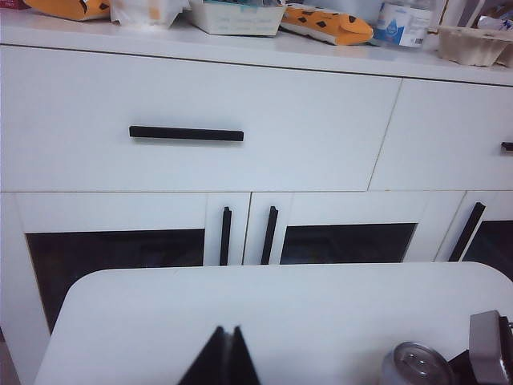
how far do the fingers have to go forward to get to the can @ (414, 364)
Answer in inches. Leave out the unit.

6.3

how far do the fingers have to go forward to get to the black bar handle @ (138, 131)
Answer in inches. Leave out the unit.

15.1

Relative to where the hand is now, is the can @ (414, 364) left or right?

right

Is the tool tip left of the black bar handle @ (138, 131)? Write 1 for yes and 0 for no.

0

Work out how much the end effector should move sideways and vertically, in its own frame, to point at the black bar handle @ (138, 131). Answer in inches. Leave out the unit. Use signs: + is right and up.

[-6.1, -3.1]

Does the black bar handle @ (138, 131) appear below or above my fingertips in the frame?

above

